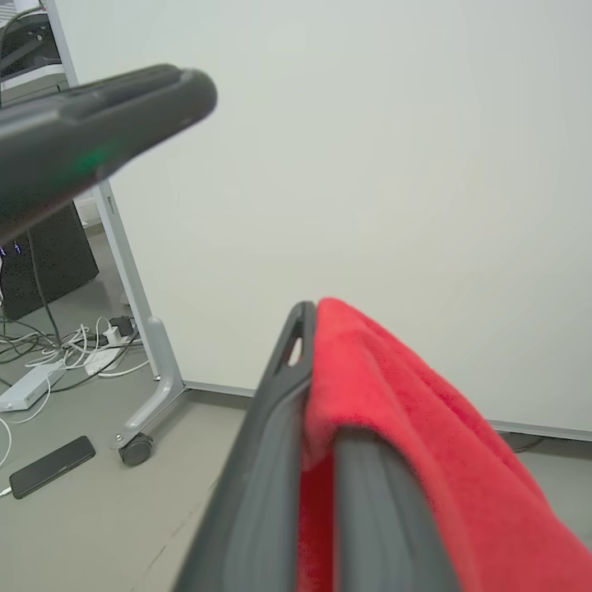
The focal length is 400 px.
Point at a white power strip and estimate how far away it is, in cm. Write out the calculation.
Location: (26, 391)
Endpoints: (4, 411), (62, 361)
Span in pixels = √((62 − 4)² + (411 − 361)²) = 77 px
Physical span ≈ 20.9 cm
Depth = focal length × physical span ÷ span in pixels = 400 × 20.9 ÷ 77 = 108.6 cm
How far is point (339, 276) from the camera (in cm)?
67.4
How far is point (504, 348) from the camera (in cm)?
62.3
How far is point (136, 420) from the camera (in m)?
0.84
